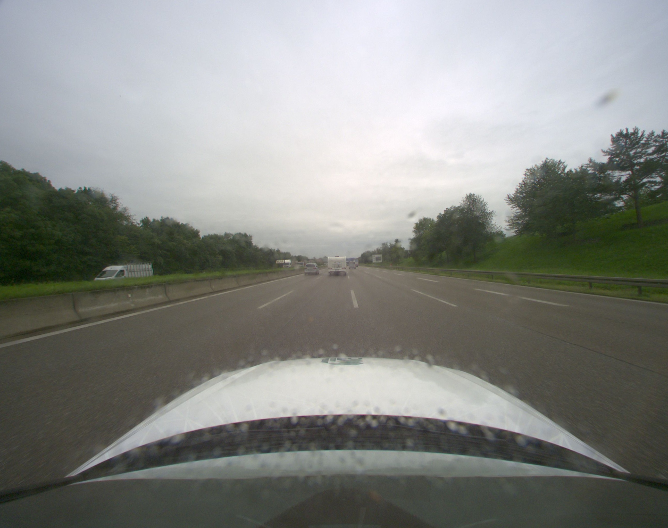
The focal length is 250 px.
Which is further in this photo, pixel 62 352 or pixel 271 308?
pixel 271 308

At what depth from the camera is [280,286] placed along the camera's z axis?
18.0m

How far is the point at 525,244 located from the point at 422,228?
32.5 meters

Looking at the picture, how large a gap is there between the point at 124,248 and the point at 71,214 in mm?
8296

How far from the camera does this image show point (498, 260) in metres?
38.3

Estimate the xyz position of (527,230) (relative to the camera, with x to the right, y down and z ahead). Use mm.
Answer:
(25023, -4164, 33101)

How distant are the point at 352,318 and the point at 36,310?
7.89m

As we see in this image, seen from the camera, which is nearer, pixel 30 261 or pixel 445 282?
pixel 445 282

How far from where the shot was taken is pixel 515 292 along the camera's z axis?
12.1 m

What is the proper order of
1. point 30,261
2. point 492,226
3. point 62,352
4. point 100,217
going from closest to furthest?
point 62,352 < point 30,261 < point 100,217 < point 492,226

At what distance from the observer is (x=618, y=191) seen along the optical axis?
905 inches

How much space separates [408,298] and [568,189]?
3044 cm

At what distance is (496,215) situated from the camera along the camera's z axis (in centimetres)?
4278

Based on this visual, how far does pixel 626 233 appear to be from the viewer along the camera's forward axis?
23.5m

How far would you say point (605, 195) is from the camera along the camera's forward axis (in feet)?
88.7

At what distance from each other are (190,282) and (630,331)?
49.9 feet

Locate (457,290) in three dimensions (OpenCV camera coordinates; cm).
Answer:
(647, 149, 1356)

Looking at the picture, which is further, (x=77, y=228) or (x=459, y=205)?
(x=459, y=205)

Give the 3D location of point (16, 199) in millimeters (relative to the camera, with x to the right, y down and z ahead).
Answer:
(-38925, -7514, 30167)

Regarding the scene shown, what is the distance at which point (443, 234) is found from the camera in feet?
177

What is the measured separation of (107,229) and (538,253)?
64242mm

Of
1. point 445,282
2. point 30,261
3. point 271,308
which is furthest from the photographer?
point 30,261

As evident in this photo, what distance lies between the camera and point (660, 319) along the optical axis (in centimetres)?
630
